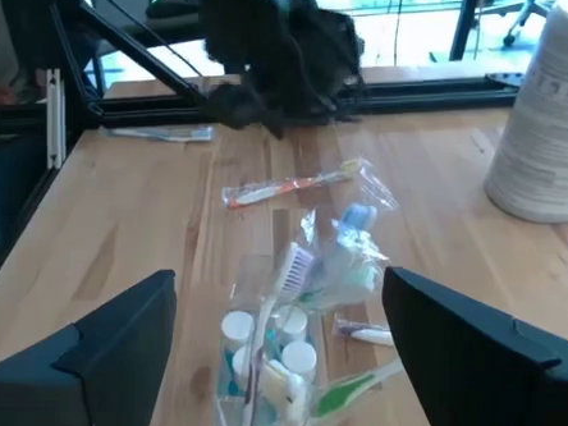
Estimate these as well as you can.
- Check which of the surface at [425, 348] and the surface at [553, 239] is farther from the camera.
- The farther one is the surface at [553, 239].
- Estimate the camera's range to the surface at [134, 163].
- Around 23.2 in.
- Please compute the straight-line distance between the surface at [425, 348] and the surface at [134, 163].
- About 22.3 in.
- whether the surface at [358, 270] is farther from the viewer than the surface at [173, 362]
(yes/no)
- No
- Between the surface at [453, 266] and the surface at [415, 206], which is at greater depth?
- Probably the surface at [415, 206].
- Estimate the distance that separates the surface at [553, 239] and the surface at [415, 206].
- Close to 5.7 in.
